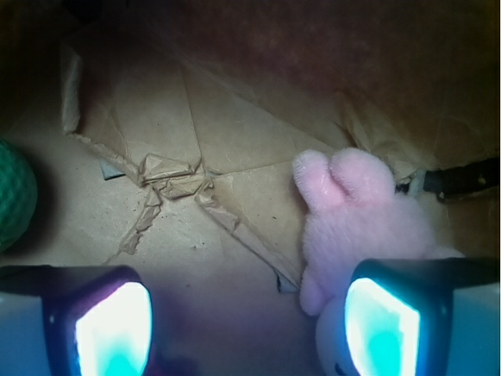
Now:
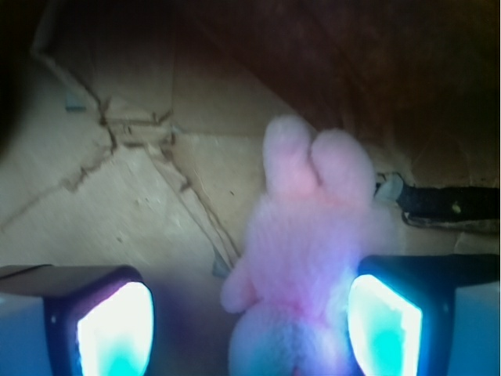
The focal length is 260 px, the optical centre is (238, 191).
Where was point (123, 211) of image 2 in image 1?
[185, 259]
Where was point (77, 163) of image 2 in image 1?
[131, 226]
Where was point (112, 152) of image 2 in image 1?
[160, 208]
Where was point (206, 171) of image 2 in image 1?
[247, 204]
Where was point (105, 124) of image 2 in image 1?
[147, 184]
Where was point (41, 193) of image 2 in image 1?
[103, 262]
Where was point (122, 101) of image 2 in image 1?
[155, 160]
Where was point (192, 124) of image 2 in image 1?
[223, 165]
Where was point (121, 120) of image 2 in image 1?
[161, 177]
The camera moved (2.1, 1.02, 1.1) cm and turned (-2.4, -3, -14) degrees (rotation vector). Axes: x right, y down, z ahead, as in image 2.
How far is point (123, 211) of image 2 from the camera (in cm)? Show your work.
Match in image 1: (185, 259)
Lens distortion: small
Corrected for the turn = (185, 259) rotated by (2.4, 3, 14) degrees = (186, 234)
Disparity in x = 186 - 123 = 63 px
Pixels from centre = 186 - 238 = -52 px
Depth = (focal length · move right - pixels from centre · move ahead) / disparity = (260 · 2.1 - (-52) · 1.1) / 63 = (546 - (-57.2)) / 63 = 603.2 / 63 = 9.6 cm
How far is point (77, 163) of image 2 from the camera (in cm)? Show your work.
Match in image 1: (131, 226)
Lens distortion: small
Corrected for the turn = (131, 226) rotated by (2.4, 3, 14) degrees = (143, 190)
Disparity in x = 143 - 77 = 66 px
Pixels from centre = 143 - 238 = -95 px
Depth = (focal length · move right - pixels from centre · move ahead) / disparity = (260 · 2.1 - (-95) · 1.1) / 66 = (546 - (-104.5)) / 66 = 650.5 / 66 = 9.9 cm
